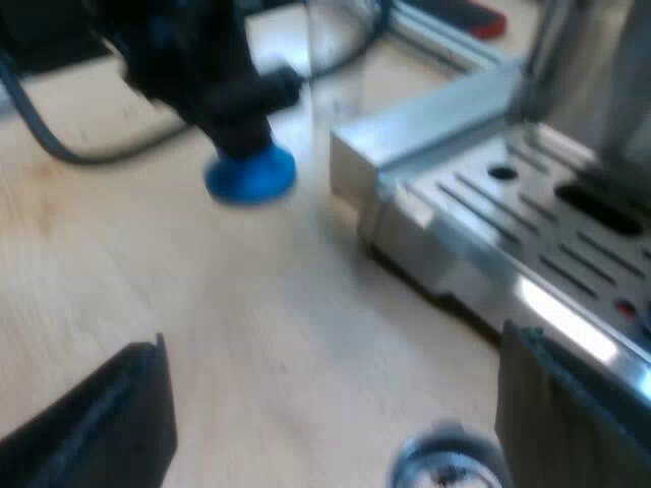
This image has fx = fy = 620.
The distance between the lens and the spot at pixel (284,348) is 36 centimetres.
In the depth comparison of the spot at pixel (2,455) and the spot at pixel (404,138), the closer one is the spot at pixel (2,455).
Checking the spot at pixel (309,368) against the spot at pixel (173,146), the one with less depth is the spot at pixel (309,368).
